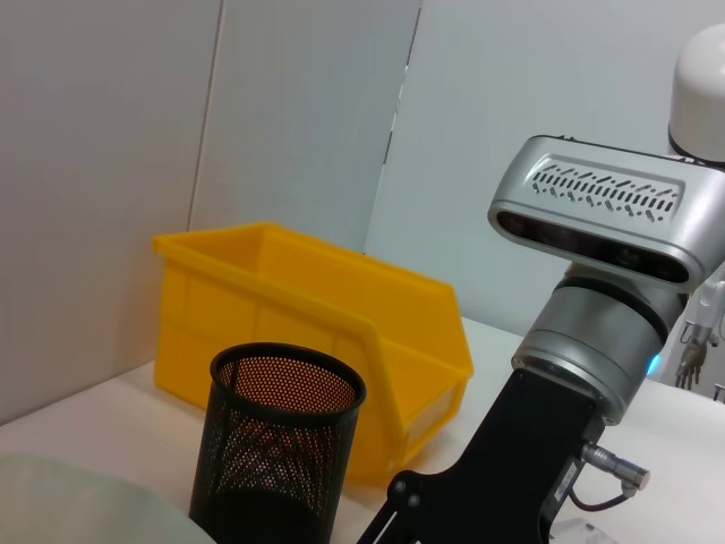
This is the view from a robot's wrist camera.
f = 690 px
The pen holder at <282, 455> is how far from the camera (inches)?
13.3 in or so.
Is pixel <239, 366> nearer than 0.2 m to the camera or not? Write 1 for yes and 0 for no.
0
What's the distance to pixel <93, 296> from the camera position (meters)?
The depth is 0.491 m.
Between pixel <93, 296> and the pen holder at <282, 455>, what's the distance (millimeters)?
About 227 mm.
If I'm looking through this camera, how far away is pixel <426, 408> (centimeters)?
Depth: 46.5 cm.
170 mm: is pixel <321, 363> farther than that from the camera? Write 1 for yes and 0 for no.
1
